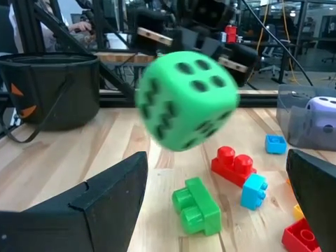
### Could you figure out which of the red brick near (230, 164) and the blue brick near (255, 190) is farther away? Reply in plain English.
The red brick is more distant.

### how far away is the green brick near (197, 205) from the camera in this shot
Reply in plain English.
That's 252 millimeters.

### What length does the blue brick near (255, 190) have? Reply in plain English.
Roughly 46 millimeters at its longest.

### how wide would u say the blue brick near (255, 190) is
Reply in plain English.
That'd be about 30 millimeters.

